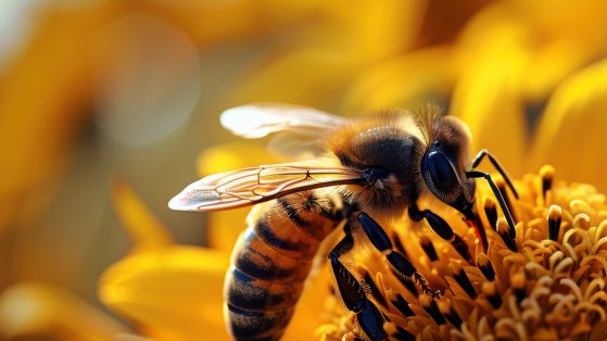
Query: If I'm looking through this camera, how far away is the bee at (x=332, y=199) in inches?
Result: around 2.4 inches
